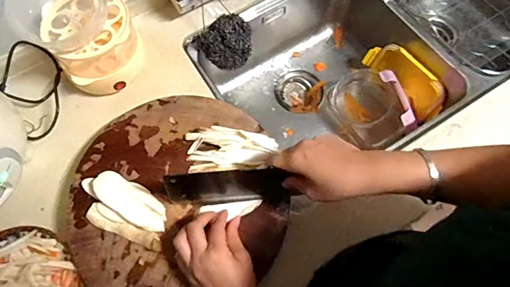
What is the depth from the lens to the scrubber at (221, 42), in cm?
76.2
